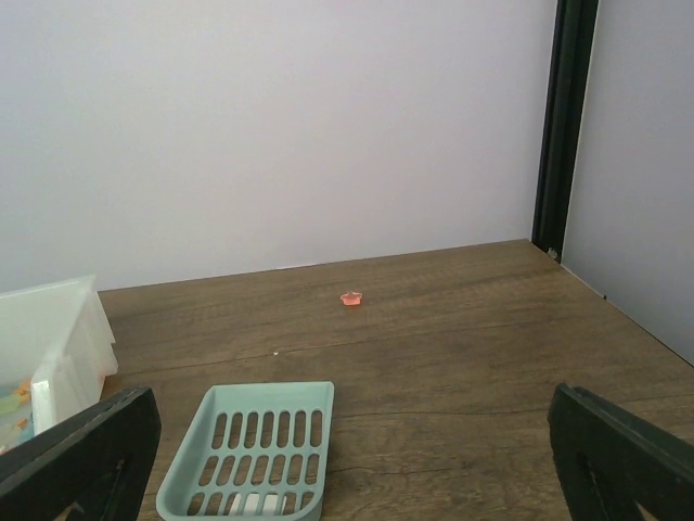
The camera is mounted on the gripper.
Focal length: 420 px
Question: Sideways distance, fingertips to the white bin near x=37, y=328?
Answer: 0.255 m left.

Question: How much approach distance remains between the fingertips and the white bin?
Answer: 0.211 m.

